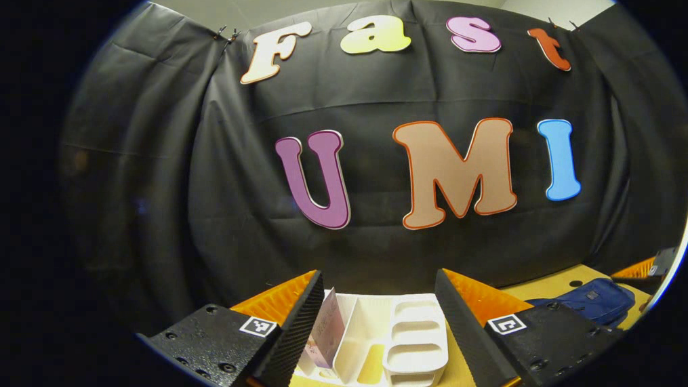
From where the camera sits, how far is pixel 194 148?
626mm

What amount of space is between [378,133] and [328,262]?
44.7cm

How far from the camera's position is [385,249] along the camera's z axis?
0.577 meters

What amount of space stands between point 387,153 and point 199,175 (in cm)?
61.3

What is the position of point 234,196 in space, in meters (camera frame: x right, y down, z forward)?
(-0.365, 0.018, 0.659)

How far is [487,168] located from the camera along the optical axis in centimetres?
47.8

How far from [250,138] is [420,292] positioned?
0.767 m

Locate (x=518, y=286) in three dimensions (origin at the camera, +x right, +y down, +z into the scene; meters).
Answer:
(0.573, 0.384, 0.498)

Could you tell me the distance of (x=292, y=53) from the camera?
59.5 cm

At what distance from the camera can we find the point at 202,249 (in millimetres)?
591

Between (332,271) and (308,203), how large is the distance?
24.6 cm

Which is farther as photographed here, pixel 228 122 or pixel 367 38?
pixel 228 122

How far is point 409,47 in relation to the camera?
49.9cm

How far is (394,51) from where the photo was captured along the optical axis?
51.2 cm

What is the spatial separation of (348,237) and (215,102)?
0.738m

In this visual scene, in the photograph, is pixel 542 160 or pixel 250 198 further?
pixel 250 198

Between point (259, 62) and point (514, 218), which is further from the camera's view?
point (259, 62)

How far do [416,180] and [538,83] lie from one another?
0.581 metres

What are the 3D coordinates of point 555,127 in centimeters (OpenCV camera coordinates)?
(64.8, -22.7, 40.0)

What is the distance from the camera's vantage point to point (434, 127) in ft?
1.642

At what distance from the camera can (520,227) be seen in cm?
47.3
